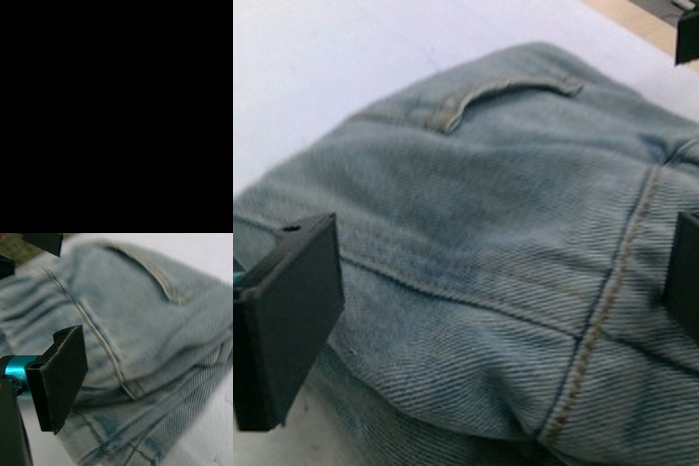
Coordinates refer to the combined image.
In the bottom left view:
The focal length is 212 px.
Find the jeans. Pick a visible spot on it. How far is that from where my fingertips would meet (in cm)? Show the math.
Where the fingertips would meet: at (161, 361), depth ≈ 11.2 cm
Jeans: at (133, 330), depth ≈ 12.7 cm
Ahead = object depth - fingertip depth = 12.7 - 11.2 = 1.5 cm
Right of the fingertips ≈ -1.5 cm
Down from the fingertips ≈ -1.8 cm
Straight-line distance = sqrt(ahead^2 + right^2 + down^2) = sqrt(1.5^2 + (-1.5)^2 + (-1.8)^2) = 2.8 cm
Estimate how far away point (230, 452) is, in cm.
12.6
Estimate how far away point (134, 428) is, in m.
0.12
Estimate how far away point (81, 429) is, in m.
0.12
